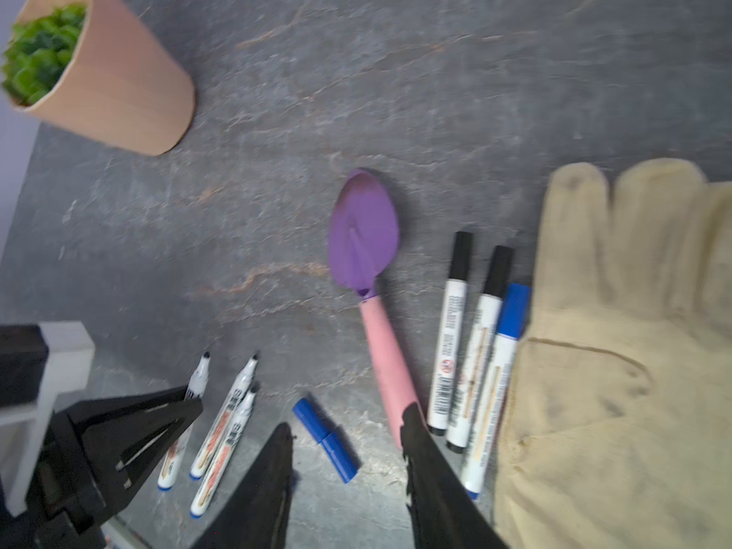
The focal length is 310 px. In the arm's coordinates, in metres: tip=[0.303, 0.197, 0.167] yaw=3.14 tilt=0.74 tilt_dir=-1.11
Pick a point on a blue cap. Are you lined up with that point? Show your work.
Blue cap: pixel (327, 439)
Where the gripper would land if lowered vertically: (422, 369)
Gap right in the image ≈ -0.075 m
Gap up in the image ≈ -0.051 m
Image right, in the arm's axes = (cos(yaw), sin(yaw)) = (cos(3.14), sin(3.14)) = (-1.000, 0.002)
Image up, in the arm's axes = (-sin(yaw), cos(yaw)) = (-0.002, -1.000)
Move = gap right · image right + gap up · image up = -0.075 · (-1.000, 0.002) + (-0.051) · (-0.002, -1.000) = (0.075, 0.051) m
Target = tip + move = (0.303, 0.197) + (0.075, 0.051) = (0.378, 0.248) m
Length of the move = √(0.075² + 0.051²) = 0.091 m
Lined up (within 0.02 m)? 0.091 ≥ 0.02, so no
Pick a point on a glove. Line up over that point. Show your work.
Glove: pixel (641, 450)
Where the gripper would land if lowered vertically: (422, 369)
Gap right in the image ≈ 0.124 m
Gap up in the image ≈ -0.036 m
Image right, in the arm's axes = (cos(yaw), sin(yaw)) = (cos(3.14), sin(3.14)) = (-1.000, 0.002)
Image up, in the arm's axes = (-sin(yaw), cos(yaw)) = (-0.002, -1.000)
Move = gap right · image right + gap up · image up = 0.124 · (-1.000, 0.002) + (-0.036) · (-0.002, -1.000) = (-0.124, 0.036) m
Target = tip + move = (0.303, 0.197) + (-0.124, 0.036) = (0.179, 0.233) m
Length of the move = √((-0.124)² + 0.036²) = 0.129 m
Lined up before the move (within 0.02 m)? 0.129 ≥ 0.02, so no
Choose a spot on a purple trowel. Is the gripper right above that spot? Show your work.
Purple trowel: pixel (363, 225)
Where the gripper would land if lowered vertically: (422, 369)
Gap right in the image ≈ -0.036 m
Gap up in the image ≈ 0.104 m
Image right, in the arm's axes = (cos(yaw), sin(yaw)) = (cos(3.14), sin(3.14)) = (-1.000, 0.002)
Image up, in the arm's axes = (-sin(yaw), cos(yaw)) = (-0.002, -1.000)
Move = gap right · image right + gap up · image up = -0.036 · (-1.000, 0.002) + 0.104 · (-0.002, -1.000) = (0.036, -0.104) m
Target = tip + move = (0.303, 0.197) + (0.036, -0.104) = (0.339, 0.093) m
Length of the move = √(0.036² + (-0.104)²) = 0.110 m
Lined up (within 0.02 m)? 0.110 ≥ 0.02, so no
